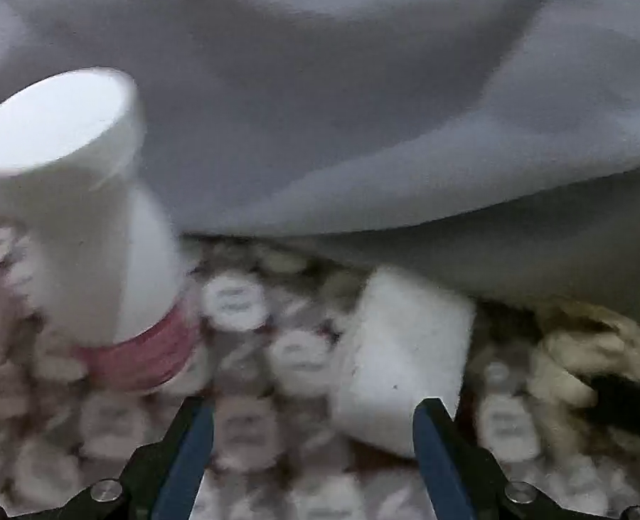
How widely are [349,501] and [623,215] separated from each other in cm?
12.9

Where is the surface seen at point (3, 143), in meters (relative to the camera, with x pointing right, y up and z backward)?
(-0.061, 0.025, -0.068)

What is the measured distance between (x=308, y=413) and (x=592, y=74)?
140mm

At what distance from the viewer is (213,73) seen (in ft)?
0.41

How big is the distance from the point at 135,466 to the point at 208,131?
4.13 inches

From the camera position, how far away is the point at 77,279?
99mm

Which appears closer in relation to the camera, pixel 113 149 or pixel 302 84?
pixel 113 149

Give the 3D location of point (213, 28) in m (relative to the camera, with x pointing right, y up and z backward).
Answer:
(-0.031, 0.070, -0.116)

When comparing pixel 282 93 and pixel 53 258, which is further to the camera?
pixel 282 93

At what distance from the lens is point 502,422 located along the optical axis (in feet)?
0.48

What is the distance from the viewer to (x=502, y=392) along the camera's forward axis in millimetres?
154

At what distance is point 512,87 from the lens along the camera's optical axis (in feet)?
0.35

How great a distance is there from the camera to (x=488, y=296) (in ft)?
0.52

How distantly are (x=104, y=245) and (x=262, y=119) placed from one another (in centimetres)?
6.6

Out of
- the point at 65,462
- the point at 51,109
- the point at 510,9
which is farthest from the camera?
the point at 65,462

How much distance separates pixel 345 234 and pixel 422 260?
3.5 cm

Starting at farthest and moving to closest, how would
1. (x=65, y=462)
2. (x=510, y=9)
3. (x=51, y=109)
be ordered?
(x=65, y=462) > (x=510, y=9) > (x=51, y=109)

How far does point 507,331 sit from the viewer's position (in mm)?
173

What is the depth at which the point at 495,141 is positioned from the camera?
115 mm

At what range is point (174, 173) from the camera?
151 millimetres

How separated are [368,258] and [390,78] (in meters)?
0.08

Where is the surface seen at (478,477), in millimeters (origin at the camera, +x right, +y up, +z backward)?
(34, -45, -80)

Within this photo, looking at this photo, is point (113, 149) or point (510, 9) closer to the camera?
point (113, 149)
